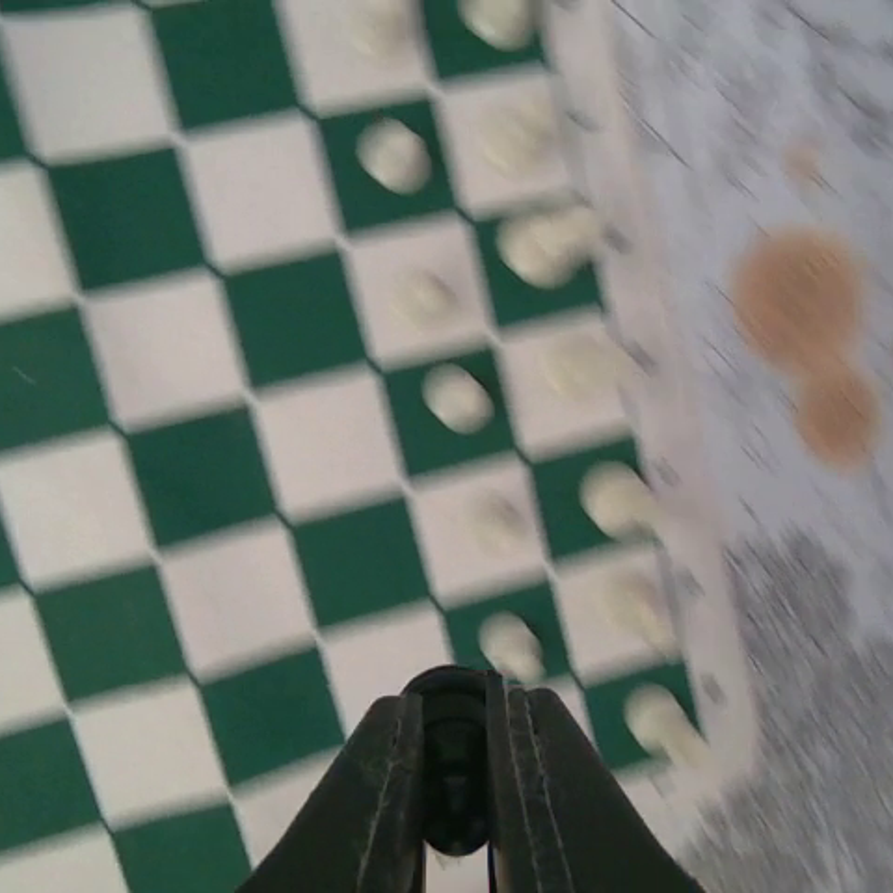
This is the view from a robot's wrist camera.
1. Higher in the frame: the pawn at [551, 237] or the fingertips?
In the frame, the pawn at [551, 237] appears higher than the fingertips.
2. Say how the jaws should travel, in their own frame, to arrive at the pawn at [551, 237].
2.2 cm to the right, 2.8 cm up and 17.1 cm forward to get there.
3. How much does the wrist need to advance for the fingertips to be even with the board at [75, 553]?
11.6 cm.
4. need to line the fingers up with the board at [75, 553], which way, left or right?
Left!
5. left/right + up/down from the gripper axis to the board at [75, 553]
The in-plane displacement from the gripper axis to the board at [75, 553] amounts to 11.2 cm to the left and 5.0 cm down.
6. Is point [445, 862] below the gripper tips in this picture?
Yes.
